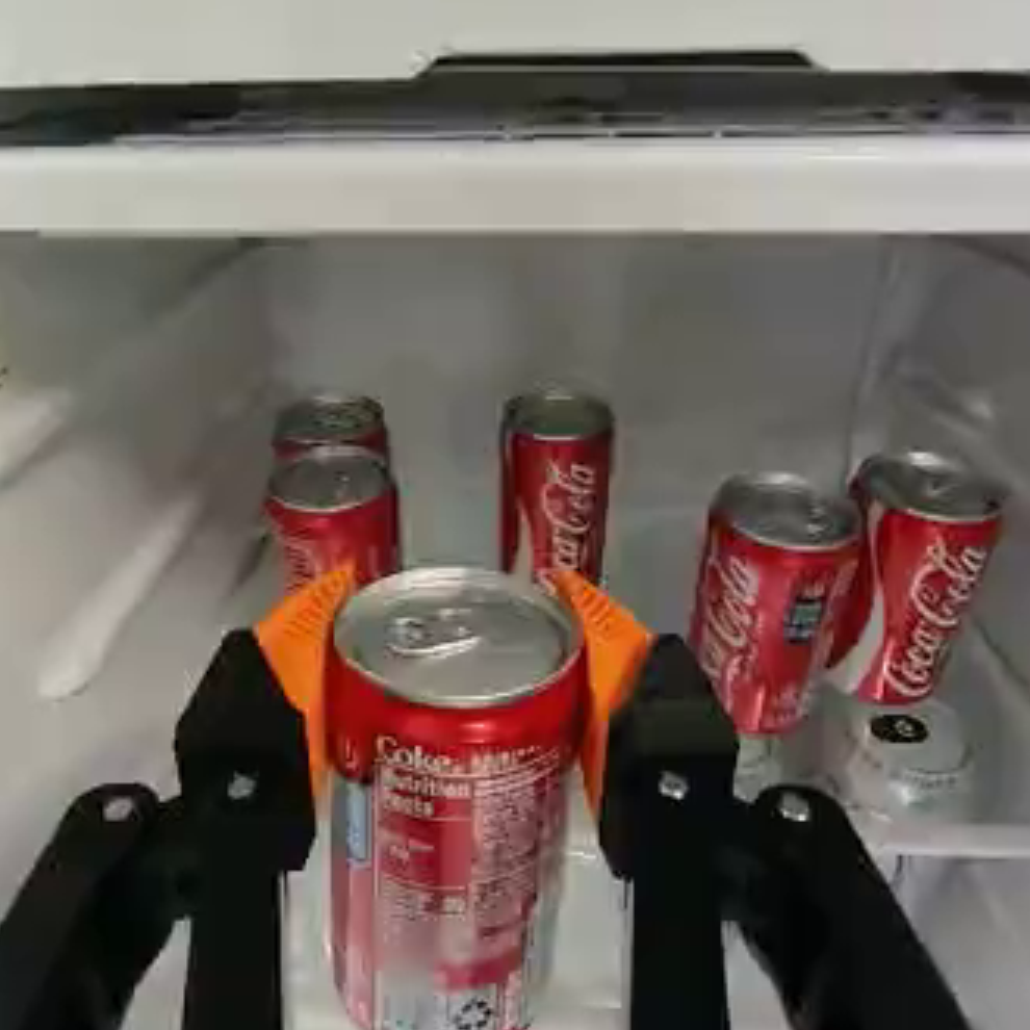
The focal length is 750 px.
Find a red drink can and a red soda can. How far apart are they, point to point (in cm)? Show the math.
Red drink can: pixel (332, 500), depth ≈ 31.8 cm
Red soda can: pixel (778, 563), depth ≈ 29.4 cm
Gap across the image ≈ 18.2 cm
Depth gap = 31.8 - 29.4 = 2.4 cm
Straight-line distance = sqrt(gap across the image^2 + depth gap^2) = sqrt(18.2^2 + 2.4^2) = 18.4 cm
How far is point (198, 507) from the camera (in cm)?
35.4
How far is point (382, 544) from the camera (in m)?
0.333
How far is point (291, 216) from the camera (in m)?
0.164
